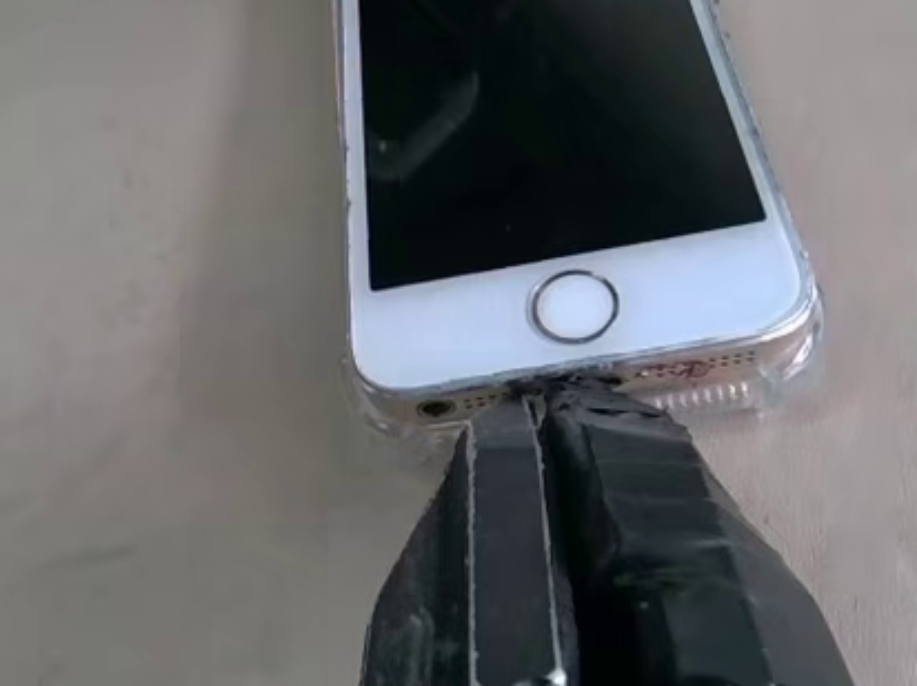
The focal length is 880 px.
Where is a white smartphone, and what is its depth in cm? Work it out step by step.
Position in the image: (567, 207)
Endpoints: (342, 127), (742, 96)
Size in the image = sqrt((742 - 342)^2 + (127 - 96)^2) = 401 px
True size: about 5.7 cm
Depth = focal length * true size / size in the image = 880 * 5.7 / 401 = 12.5 cm
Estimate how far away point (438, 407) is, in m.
0.109
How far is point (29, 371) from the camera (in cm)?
12.9
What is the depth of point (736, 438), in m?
0.108
